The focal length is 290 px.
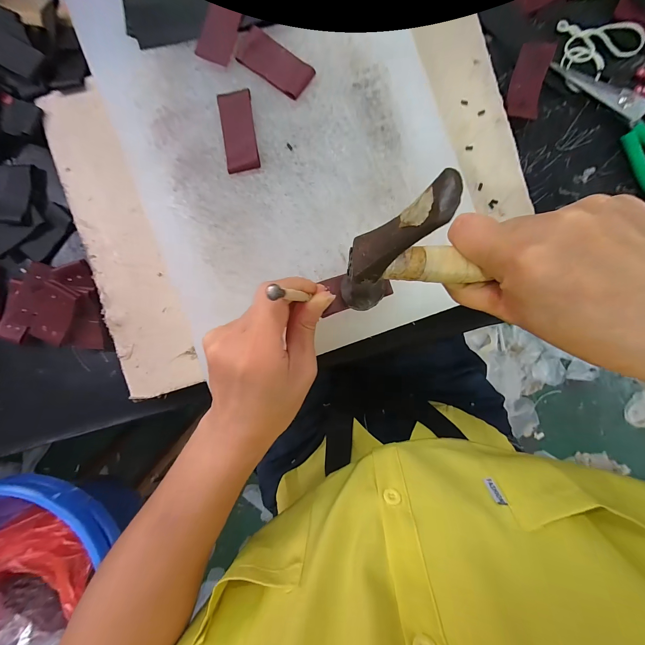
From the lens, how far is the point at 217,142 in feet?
0.797

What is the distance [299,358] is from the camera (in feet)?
0.605

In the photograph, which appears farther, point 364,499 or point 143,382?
point 143,382

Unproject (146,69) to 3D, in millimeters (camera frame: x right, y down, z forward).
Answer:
(-146, -210, 242)

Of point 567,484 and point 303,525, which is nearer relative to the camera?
point 567,484

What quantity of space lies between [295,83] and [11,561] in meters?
0.591

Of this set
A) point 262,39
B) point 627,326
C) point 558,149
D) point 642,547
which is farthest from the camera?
point 558,149

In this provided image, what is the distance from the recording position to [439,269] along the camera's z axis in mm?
159

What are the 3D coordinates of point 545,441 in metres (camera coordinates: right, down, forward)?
(0.774, 0.413, 1.008)

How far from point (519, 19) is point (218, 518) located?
1.604 ft

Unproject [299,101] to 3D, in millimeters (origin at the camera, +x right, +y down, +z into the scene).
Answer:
(-19, -180, 237)

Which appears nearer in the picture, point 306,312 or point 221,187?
point 306,312

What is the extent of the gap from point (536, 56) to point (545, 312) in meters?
0.267

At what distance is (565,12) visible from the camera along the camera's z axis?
0.263 metres

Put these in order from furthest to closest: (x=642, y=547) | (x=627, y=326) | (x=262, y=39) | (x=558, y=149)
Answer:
(x=558, y=149) → (x=262, y=39) → (x=642, y=547) → (x=627, y=326)

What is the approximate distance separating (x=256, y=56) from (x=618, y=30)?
31.8 cm

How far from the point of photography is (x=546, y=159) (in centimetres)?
27.1

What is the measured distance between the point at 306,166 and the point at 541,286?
19.1cm

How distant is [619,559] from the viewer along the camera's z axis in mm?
153

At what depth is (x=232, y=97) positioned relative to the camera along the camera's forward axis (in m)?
0.234

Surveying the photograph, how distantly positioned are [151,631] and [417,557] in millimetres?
183

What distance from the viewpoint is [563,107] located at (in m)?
0.270

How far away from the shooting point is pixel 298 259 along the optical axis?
0.784 feet
